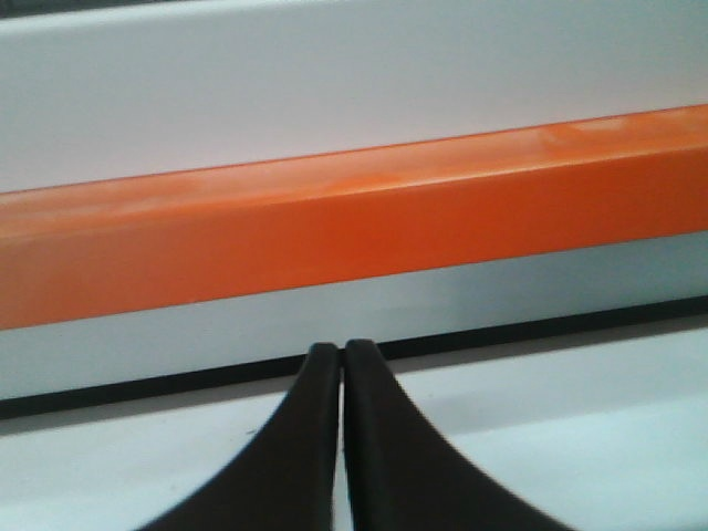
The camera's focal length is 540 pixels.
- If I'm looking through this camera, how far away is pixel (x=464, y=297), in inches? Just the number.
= 6.4
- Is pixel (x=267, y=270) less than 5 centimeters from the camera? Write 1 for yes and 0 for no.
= 0
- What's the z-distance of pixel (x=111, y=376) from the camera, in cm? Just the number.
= 17.2
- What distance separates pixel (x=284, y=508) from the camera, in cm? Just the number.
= 6.1
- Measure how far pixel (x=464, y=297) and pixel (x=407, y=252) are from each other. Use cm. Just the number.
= 4.9
